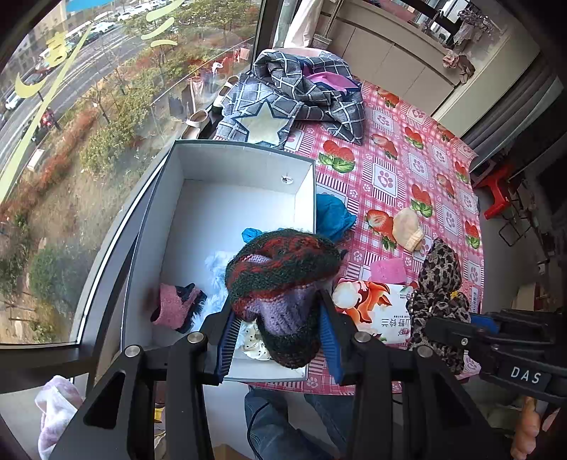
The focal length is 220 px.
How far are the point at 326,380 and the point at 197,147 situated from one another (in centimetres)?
38.8

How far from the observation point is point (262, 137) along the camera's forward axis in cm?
39.8

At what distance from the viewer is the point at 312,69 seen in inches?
17.11

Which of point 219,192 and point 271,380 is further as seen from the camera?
point 219,192

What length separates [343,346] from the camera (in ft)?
0.234

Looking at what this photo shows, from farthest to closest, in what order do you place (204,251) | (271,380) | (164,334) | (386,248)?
(386,248), (204,251), (164,334), (271,380)

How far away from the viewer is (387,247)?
0.380 metres

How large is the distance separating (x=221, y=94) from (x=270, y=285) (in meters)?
1.098

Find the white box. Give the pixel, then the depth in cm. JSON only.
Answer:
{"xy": [240, 166], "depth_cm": 31.3}

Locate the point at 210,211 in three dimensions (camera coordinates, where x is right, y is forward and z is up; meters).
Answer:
(-0.107, 0.331, 0.048)

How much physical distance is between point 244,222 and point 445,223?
1.652 ft

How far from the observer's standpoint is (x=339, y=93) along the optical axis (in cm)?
39.0

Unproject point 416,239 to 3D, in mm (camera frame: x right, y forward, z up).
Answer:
(269, 363, 4)

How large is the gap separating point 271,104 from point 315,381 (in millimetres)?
499

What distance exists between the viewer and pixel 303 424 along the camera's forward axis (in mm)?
656

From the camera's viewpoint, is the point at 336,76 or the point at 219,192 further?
the point at 336,76

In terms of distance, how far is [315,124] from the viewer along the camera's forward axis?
0.450 metres

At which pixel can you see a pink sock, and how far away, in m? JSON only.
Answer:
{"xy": [173, 307], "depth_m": 0.230}

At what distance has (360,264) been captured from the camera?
35.7 cm
